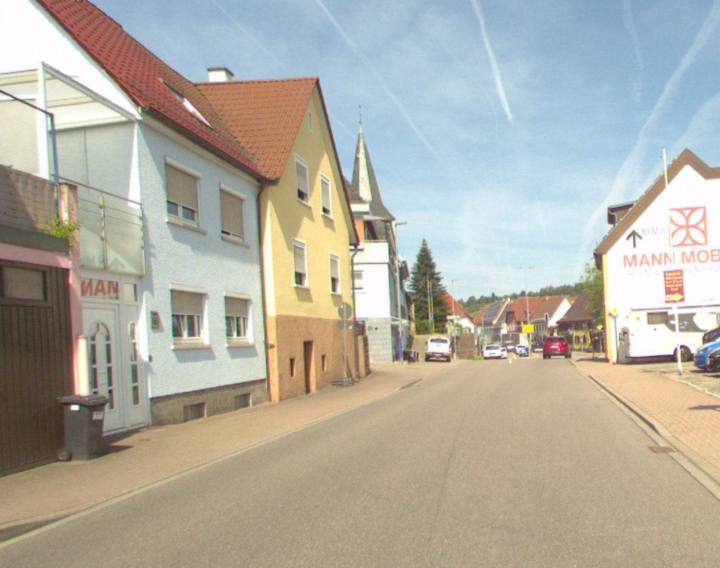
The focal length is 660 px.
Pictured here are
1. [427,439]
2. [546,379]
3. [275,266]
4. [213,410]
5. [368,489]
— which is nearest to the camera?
[368,489]

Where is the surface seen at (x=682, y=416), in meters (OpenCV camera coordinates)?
(5.44, 2.21, 10.13)

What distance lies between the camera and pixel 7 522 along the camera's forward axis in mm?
7137

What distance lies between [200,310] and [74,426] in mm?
5669

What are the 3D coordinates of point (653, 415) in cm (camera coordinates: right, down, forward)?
(517, 231, 1071)

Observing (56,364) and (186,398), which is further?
(186,398)

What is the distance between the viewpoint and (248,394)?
60.0 ft

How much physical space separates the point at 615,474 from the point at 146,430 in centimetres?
956

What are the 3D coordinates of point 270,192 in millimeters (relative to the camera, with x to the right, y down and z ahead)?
(-2257, -2549, 20581)

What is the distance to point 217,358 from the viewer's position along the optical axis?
16810 millimetres

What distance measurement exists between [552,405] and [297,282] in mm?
9922

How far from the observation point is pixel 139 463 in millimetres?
10408

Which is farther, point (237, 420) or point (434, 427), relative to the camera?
point (237, 420)

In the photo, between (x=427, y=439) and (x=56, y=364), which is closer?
(x=427, y=439)

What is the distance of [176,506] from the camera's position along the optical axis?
7388 millimetres

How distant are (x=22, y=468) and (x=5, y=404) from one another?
0.90 m

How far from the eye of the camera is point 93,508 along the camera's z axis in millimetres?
7772

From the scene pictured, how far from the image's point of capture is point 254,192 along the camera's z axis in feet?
64.7

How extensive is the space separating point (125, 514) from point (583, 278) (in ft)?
180

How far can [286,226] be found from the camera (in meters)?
21.0

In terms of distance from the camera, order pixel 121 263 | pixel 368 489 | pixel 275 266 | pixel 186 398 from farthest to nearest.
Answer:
pixel 275 266 > pixel 186 398 > pixel 121 263 > pixel 368 489

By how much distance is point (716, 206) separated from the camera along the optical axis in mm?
29441

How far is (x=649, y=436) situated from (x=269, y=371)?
12.4m
